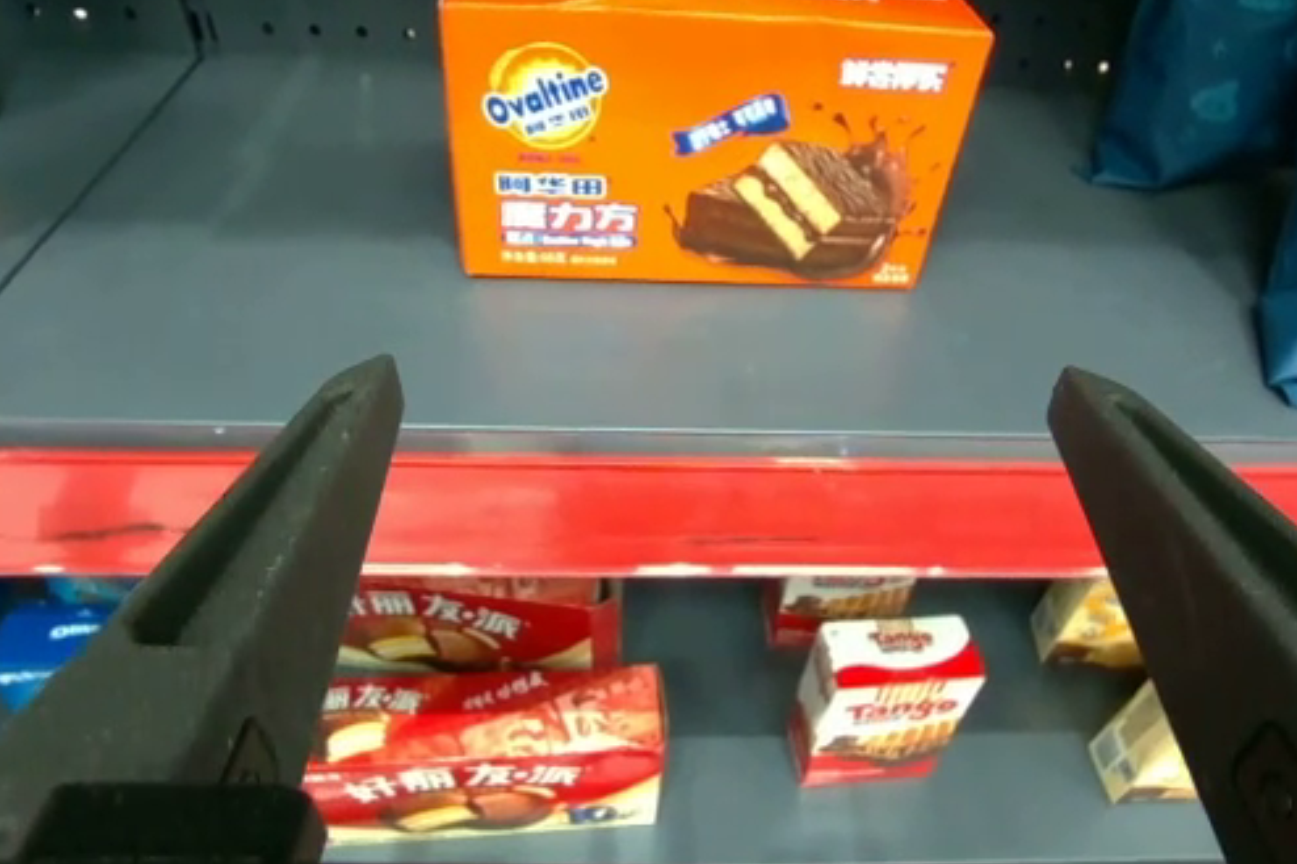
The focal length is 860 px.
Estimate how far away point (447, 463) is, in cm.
26.8
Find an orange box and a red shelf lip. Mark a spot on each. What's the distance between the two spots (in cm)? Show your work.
Orange box: at (715, 127), depth: about 29.1 cm
Red shelf lip: at (702, 508), depth: about 27.8 cm
Gap across the image: about 12.8 cm
Depth gap = 29.1 - 27.8 = 1.3 cm
Straight-line distance = sqrt(gap across the image^2 + depth gap^2) = sqrt(12.8^2 + 1.3^2) = 12.9 cm
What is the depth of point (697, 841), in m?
0.571
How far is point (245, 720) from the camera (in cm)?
7.5
